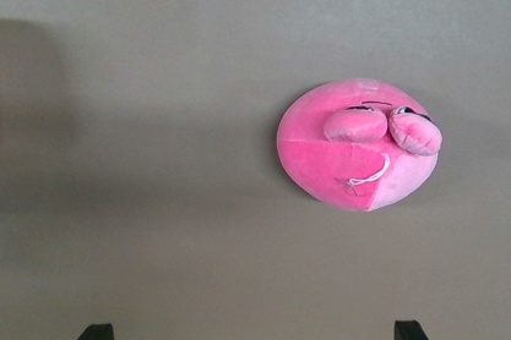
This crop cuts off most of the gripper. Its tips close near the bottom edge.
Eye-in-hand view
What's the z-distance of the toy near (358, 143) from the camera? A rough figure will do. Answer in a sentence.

The toy near (358, 143) appears at a camera distance of 477 millimeters.

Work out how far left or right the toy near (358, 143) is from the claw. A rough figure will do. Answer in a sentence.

The horizontal offset in the image from the tool tip to the toy near (358, 143) is 85 millimeters to the right.

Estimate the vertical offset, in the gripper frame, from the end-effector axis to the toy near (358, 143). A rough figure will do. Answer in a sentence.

In the gripper's frame, the toy near (358, 143) sits relative to its pointing line, up or down, at 38 millimeters up.

